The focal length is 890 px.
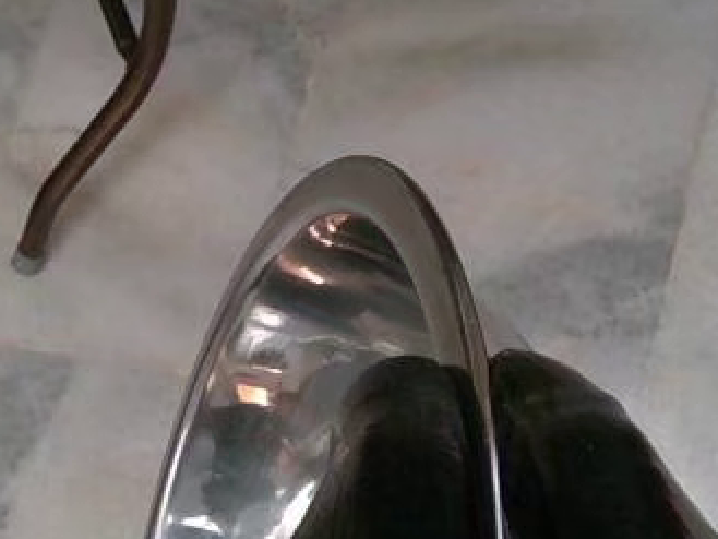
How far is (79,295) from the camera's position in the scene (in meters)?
0.78

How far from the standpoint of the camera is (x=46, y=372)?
0.76 m

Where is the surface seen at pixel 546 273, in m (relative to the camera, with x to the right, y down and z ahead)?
(0.147, 0.005, 0.688)

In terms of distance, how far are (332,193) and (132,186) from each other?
0.67 metres

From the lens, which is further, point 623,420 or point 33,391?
point 33,391

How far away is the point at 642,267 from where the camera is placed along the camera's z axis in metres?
0.67

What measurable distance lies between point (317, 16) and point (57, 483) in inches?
18.51

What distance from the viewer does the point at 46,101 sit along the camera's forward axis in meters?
0.84

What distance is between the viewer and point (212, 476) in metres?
0.21

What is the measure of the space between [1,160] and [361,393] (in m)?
0.83

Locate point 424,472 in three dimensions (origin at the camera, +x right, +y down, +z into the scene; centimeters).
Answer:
(0.5, 1.6, 6.7)

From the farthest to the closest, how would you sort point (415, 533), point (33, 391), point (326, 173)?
point (33, 391), point (326, 173), point (415, 533)

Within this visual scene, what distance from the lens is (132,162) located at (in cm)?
80.3

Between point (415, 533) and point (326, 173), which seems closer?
point (415, 533)

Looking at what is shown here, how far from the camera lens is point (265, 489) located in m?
0.21

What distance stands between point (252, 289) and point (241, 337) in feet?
0.05

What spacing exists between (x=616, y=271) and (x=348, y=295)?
0.54 metres

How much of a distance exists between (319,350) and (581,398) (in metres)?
0.11

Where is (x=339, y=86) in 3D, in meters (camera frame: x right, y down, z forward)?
(-0.016, -0.158, 0.783)

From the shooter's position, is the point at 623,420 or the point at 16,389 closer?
the point at 623,420

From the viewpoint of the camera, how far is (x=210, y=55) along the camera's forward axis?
0.82 m

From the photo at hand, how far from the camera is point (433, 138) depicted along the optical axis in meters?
0.75

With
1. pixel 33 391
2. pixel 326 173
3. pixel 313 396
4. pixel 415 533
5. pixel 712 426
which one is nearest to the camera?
pixel 415 533
